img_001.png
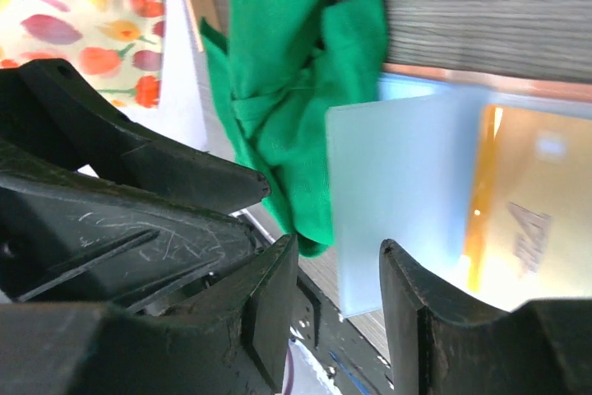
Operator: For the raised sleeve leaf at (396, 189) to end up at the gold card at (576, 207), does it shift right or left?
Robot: right
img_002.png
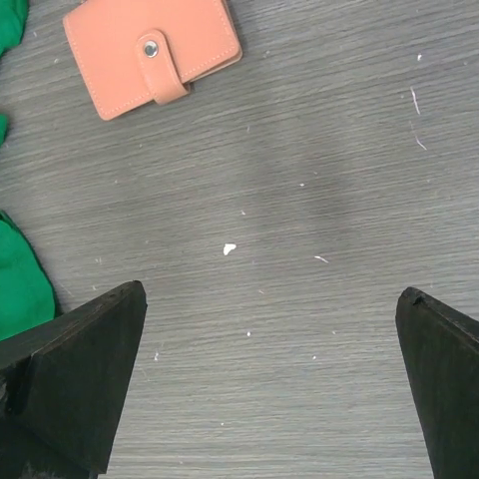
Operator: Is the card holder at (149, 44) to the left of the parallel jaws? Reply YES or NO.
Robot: YES.
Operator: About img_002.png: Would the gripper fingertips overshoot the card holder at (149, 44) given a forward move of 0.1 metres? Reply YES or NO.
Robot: NO.
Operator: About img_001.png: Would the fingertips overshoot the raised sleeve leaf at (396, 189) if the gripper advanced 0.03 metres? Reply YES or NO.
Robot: YES.
